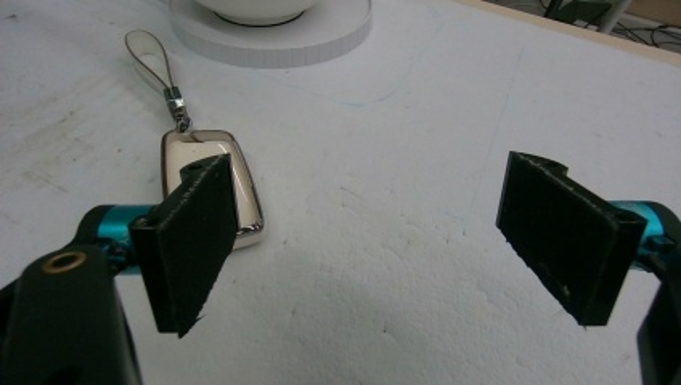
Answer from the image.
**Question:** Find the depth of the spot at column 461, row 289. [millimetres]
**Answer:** approximately 151 mm

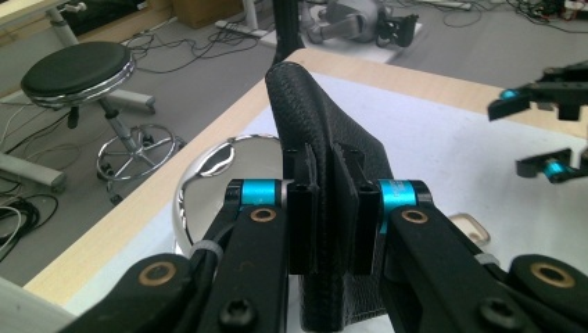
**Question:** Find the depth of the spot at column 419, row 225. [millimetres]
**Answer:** approximately 70 mm

